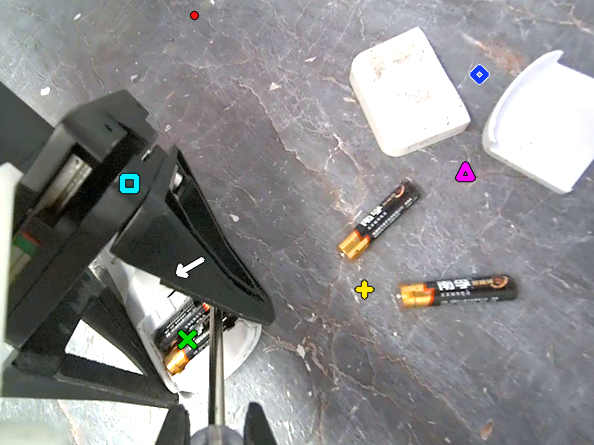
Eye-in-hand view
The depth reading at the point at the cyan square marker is 3.3 in.
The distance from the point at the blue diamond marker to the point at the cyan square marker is 7.1 in.
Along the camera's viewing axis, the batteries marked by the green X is 5.9 in out.
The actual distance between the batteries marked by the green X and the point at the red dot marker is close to 7.6 in.
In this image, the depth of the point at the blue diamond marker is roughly 7.7 in.
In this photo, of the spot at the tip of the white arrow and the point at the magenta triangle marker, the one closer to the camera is the spot at the tip of the white arrow.
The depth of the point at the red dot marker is 8.6 in.
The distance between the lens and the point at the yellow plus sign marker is 6.7 in.
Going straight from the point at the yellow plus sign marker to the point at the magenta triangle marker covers 2.8 in.
